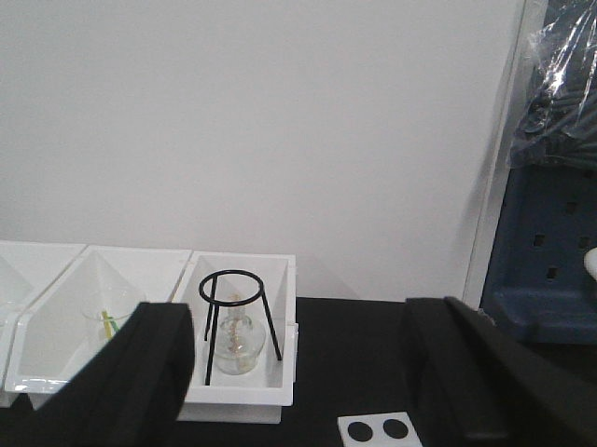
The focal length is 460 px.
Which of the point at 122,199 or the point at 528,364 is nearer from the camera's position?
the point at 528,364

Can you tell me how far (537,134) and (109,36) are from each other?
1.942ft

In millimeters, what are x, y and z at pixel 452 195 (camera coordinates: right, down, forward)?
(246, -23, 728)

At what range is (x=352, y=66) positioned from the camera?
25.91 inches

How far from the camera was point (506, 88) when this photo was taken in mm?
665

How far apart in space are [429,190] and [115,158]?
0.491 metres

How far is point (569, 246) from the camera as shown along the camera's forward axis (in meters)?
0.726

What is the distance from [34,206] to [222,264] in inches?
12.77

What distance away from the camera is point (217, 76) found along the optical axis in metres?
0.666

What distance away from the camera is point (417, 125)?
688 millimetres

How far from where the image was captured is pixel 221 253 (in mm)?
702

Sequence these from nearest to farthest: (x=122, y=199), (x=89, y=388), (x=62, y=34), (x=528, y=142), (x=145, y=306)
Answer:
(x=89, y=388), (x=145, y=306), (x=528, y=142), (x=62, y=34), (x=122, y=199)

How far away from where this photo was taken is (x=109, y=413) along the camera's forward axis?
7.3 centimetres

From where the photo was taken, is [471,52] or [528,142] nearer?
[528,142]

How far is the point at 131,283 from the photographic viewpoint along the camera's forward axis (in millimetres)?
716

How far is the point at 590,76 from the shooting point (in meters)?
0.588

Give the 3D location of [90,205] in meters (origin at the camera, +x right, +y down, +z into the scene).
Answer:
(-0.331, -0.007, 0.744)

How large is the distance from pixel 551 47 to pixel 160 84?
532mm

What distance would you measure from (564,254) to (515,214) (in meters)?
0.113

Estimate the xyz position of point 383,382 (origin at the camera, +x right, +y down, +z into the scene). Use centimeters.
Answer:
(11.7, 23.2, 62.1)

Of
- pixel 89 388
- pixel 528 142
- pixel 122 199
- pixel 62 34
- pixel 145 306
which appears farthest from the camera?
pixel 122 199

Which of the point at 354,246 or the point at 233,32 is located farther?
the point at 354,246

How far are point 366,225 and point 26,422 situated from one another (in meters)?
0.696
